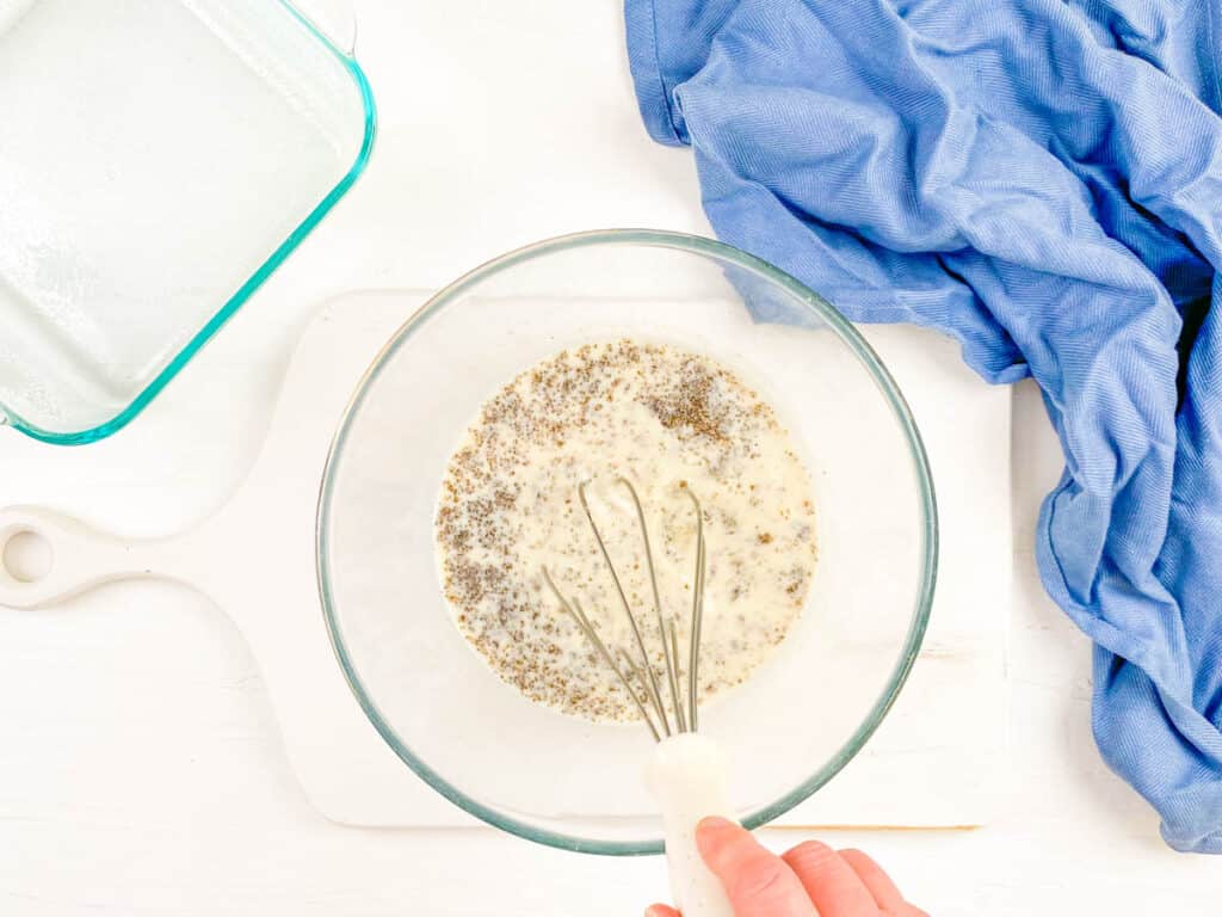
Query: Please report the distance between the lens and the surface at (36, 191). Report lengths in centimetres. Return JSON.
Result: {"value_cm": 79}
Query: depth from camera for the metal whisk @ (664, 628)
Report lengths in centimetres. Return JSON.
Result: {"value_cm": 72}
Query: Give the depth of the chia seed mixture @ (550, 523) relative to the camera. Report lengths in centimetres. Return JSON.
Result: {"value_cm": 74}
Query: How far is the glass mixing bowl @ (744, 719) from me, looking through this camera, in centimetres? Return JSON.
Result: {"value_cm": 74}
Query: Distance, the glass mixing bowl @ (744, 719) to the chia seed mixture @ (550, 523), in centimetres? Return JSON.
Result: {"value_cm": 11}
